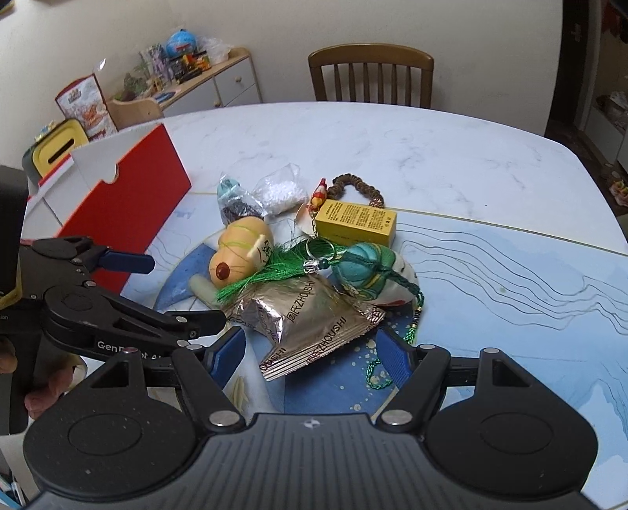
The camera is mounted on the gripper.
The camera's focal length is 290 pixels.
lens-to-point at (83, 200) distance: 22.4 cm
farther item, the point at (293, 388) vs the point at (360, 226): The point at (360, 226)
the point at (546, 284) z distance from camera: 21.4 cm
